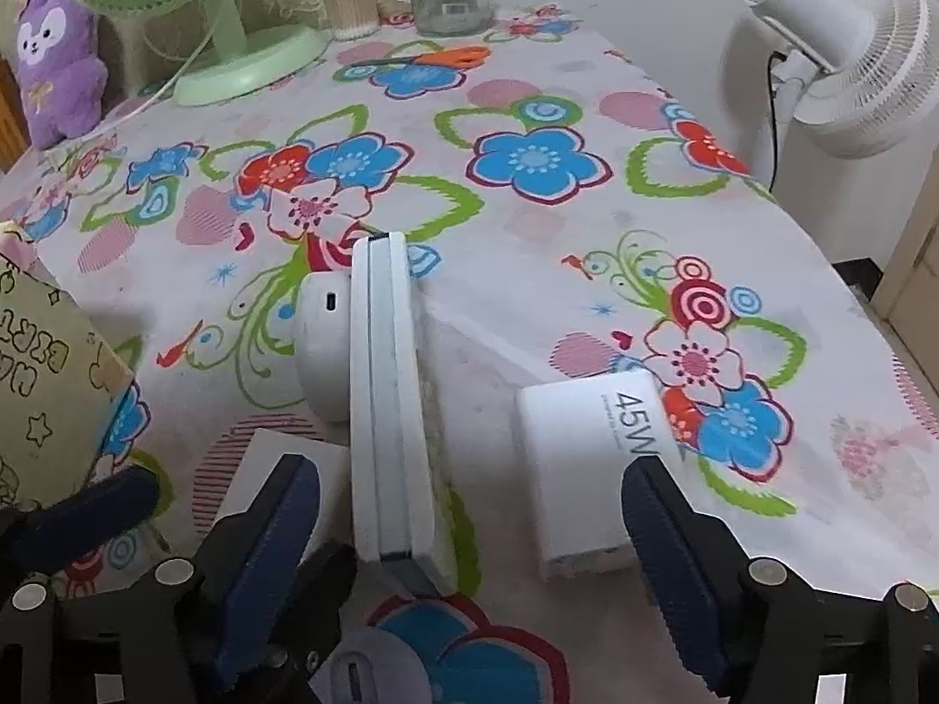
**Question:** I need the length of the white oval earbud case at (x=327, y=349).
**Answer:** 5.1 cm

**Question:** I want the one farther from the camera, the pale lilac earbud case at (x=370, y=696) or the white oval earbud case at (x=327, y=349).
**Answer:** The white oval earbud case

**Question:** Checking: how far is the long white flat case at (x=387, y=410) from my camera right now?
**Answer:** 14.4 cm

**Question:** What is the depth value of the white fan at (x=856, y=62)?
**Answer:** 45.4 cm

